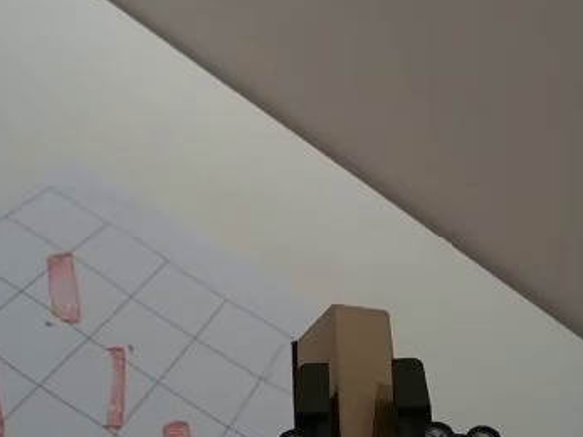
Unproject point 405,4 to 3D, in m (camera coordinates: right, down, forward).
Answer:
(0.071, -0.133, 0.405)

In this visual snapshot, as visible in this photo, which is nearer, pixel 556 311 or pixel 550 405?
pixel 550 405

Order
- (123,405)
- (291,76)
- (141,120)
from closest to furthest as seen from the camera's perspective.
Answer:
(123,405), (141,120), (291,76)

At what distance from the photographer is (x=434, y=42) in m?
0.406

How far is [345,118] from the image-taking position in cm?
46.2

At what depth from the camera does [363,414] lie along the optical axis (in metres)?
0.167

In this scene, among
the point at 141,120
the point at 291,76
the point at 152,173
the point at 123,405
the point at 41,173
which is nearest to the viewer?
the point at 123,405

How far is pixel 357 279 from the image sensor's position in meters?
0.395

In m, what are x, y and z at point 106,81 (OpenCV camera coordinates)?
(-0.120, -0.090, 0.441)

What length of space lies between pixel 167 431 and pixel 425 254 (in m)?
0.215

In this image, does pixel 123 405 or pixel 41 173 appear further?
pixel 41 173

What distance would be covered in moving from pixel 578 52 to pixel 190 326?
26.1 cm

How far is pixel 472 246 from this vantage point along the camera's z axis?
1.486 ft

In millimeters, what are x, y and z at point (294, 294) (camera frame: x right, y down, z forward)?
(2, 42, 370)

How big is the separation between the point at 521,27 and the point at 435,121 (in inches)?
3.22

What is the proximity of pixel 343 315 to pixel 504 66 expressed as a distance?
0.268 m

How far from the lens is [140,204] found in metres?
0.376

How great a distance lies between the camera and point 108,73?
447mm

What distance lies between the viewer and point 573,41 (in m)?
0.363

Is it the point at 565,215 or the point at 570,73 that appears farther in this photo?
the point at 565,215

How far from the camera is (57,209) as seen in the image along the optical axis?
1.163 ft

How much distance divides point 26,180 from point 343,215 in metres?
0.190

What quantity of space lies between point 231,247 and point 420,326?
0.120 meters
